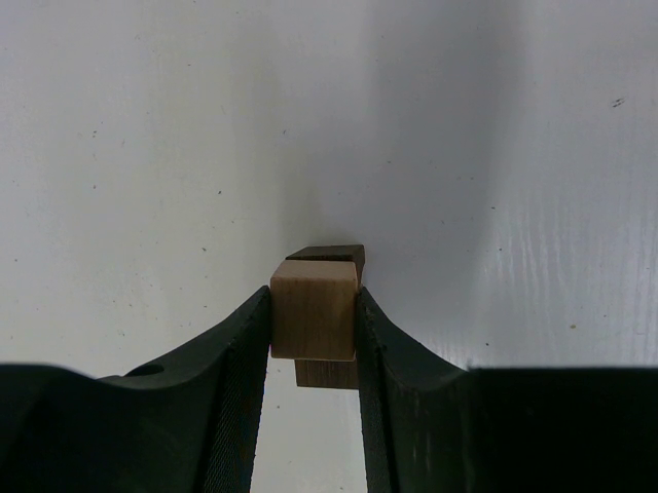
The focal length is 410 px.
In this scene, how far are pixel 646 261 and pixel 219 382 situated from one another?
175mm

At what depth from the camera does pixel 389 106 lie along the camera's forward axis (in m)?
0.179

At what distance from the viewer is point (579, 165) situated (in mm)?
164

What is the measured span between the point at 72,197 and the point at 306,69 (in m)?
0.154

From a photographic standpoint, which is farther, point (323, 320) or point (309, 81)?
point (309, 81)

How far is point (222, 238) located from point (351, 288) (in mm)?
98

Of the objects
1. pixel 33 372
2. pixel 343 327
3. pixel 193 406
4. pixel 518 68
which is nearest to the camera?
pixel 33 372

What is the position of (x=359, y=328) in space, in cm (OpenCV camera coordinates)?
(0.9, 2.3, 12.2)

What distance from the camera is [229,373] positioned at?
87 mm

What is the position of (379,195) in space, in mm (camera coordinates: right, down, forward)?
(23, -25, 187)

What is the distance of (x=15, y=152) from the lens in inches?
9.27

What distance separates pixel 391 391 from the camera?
64 millimetres

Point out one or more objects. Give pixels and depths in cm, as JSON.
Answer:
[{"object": "dark brown block", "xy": [328, 255], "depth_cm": 16.8}, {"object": "light tan cube", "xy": [315, 328], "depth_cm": 14.0}]

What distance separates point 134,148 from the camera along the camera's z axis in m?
0.215

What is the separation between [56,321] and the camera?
249 mm

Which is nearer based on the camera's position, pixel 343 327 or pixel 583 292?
pixel 343 327

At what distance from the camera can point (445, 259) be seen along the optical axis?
0.603ft

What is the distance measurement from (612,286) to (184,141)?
210mm
